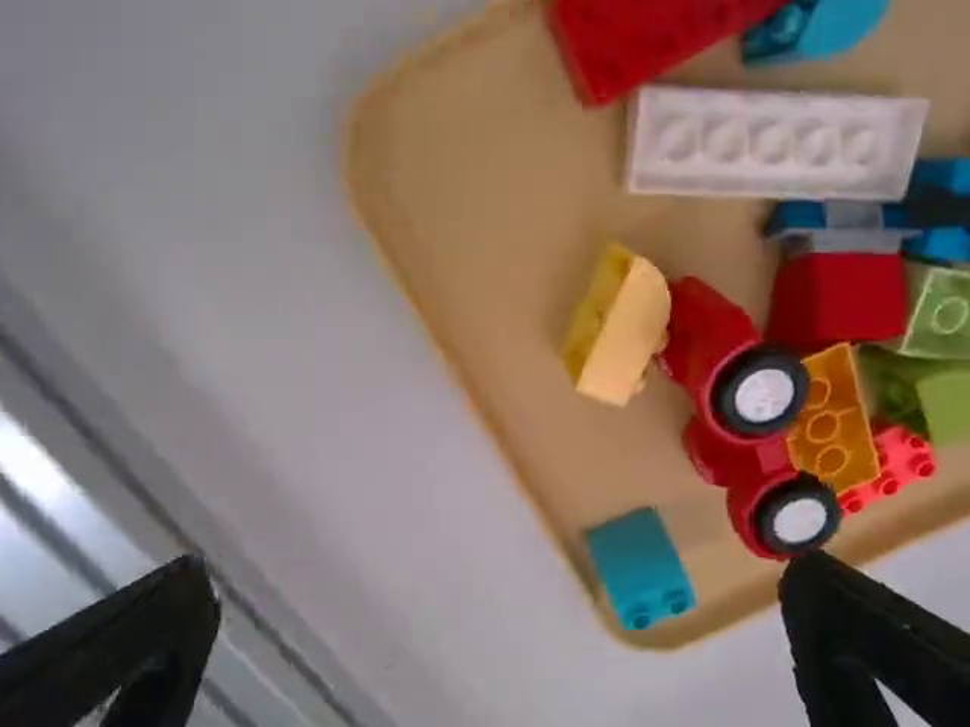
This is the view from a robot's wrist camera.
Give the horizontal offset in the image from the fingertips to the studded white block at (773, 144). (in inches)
3.6 in right.
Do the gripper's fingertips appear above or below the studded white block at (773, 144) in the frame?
Below.
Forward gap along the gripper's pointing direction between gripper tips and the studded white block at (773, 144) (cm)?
14.1 cm.
